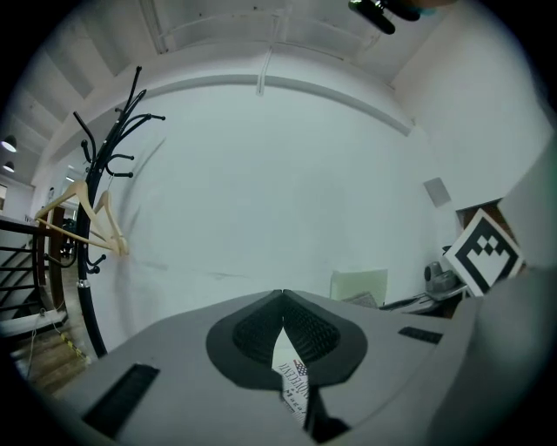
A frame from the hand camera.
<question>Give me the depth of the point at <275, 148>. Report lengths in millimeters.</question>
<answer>Approximately 520 mm.</answer>
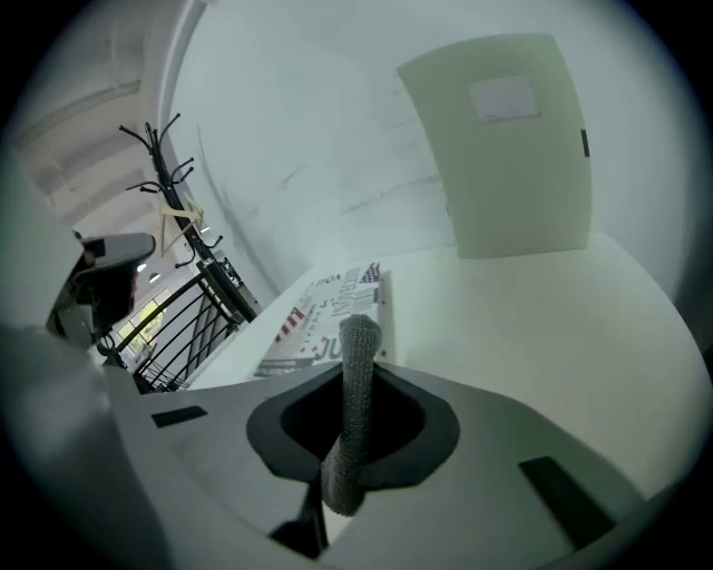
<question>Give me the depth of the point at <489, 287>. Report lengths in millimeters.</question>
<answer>Approximately 195 mm.</answer>
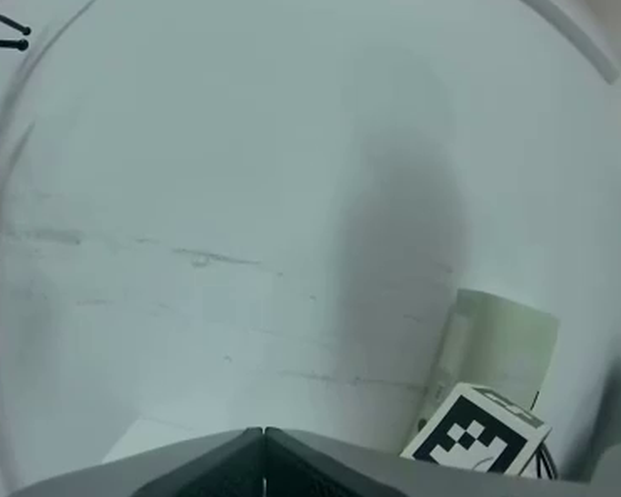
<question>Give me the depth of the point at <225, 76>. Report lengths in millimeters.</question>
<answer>Approximately 372 mm.</answer>
